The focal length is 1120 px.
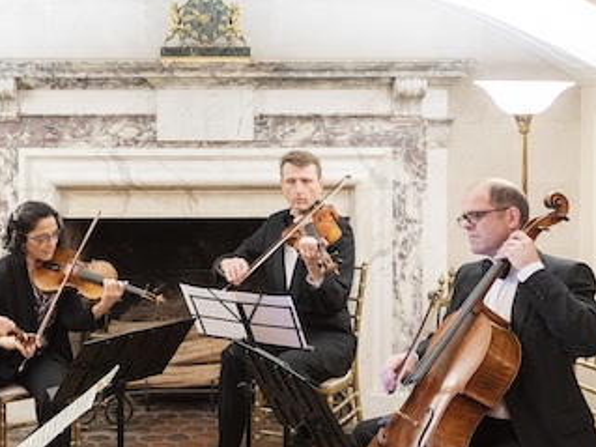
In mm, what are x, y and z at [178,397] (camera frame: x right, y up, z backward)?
(-693, -1003, -6454)

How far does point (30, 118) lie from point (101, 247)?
0.92 meters

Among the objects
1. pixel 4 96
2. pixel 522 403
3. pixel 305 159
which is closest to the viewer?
pixel 522 403

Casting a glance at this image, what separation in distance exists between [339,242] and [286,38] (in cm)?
156

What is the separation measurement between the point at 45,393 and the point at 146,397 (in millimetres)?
2021

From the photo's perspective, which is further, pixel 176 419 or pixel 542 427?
pixel 176 419

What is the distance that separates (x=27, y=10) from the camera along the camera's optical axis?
19.1ft

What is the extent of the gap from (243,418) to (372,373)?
5.21 feet

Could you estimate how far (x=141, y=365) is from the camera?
4.05 metres

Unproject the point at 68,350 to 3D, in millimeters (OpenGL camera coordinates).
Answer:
(-978, -541, -4708)

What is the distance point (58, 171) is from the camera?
591 centimetres

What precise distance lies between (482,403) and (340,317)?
5.31ft

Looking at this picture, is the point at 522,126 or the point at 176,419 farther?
the point at 176,419

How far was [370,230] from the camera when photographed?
20.0 feet

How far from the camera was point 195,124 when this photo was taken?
19.4 ft

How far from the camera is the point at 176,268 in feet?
21.0

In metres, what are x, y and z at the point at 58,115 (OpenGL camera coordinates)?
(-1.27, 0.58, -5.84)

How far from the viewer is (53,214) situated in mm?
4450

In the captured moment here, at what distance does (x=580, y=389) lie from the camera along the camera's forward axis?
3586mm

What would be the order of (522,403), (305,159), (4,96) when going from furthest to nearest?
(4,96) → (305,159) → (522,403)

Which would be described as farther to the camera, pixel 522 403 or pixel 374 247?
pixel 374 247

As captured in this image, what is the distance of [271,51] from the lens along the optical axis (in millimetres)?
5960

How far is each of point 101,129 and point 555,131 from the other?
2.46 m
